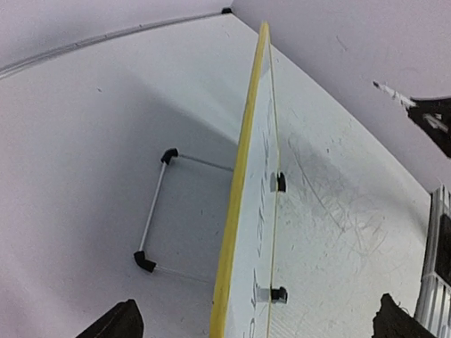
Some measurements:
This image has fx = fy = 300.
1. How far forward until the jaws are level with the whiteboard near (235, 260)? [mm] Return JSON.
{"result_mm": 38}
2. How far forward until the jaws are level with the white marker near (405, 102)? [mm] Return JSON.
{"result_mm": 267}
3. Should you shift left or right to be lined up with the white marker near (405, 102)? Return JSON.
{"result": "right"}
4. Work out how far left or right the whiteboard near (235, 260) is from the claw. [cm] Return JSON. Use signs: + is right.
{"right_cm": -1.1}
